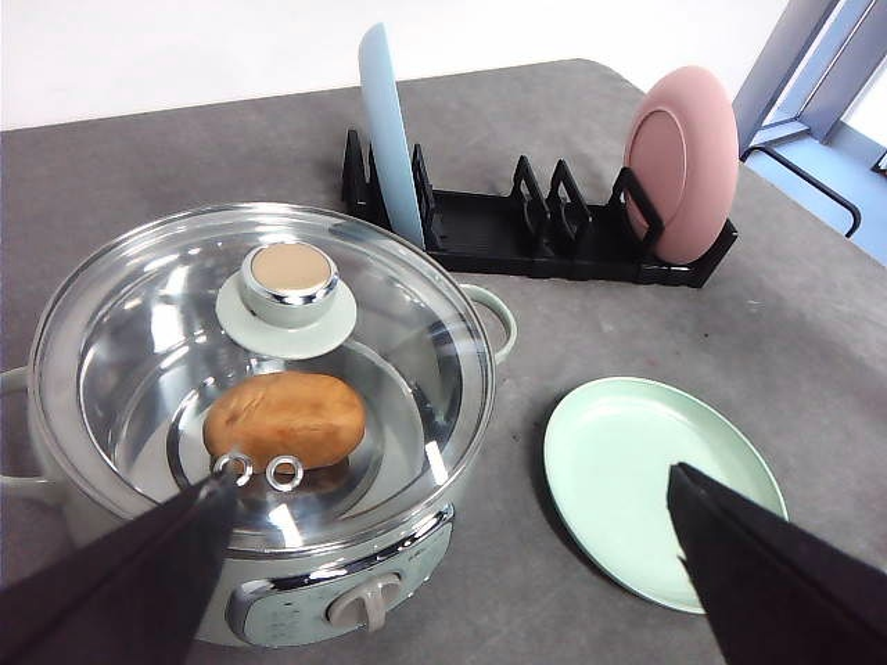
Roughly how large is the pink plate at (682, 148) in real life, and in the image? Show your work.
Real size ≈ 17.5 cm
Edges: (659, 81), (714, 240)
Size in pixels = sqrt((714 - 659)^2 + (240 - 81)^2) = 168 px
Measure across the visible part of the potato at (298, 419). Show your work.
Real size ≈ 9.3 cm
Edges: (204, 425), (365, 416)
Size in pixels = sqrt((365 - 204)^2 + (425 - 416)^2) = 161 px
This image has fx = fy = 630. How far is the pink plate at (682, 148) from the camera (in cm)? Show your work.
Distance from the camera = focal length * real size / size in pixels = 630 * 17.5 / 168 = 65.6 cm
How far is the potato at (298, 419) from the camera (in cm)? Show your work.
Distance from the camera = focal length * real size / size in pixels = 630 * 9.3 / 161 = 36.4 cm
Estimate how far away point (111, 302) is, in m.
0.358
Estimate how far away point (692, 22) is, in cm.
127.8
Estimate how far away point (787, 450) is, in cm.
58.7
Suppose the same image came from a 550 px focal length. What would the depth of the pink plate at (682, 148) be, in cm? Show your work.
Distance from the camera = focal length * real size / size in pixels = 550 * 17.5 / 168 = 57.3 cm
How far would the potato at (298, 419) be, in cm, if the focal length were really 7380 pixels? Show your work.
Distance from the camera = focal length * real size / size in pixels = 7380 * 9.3 / 161 = 426.3 cm
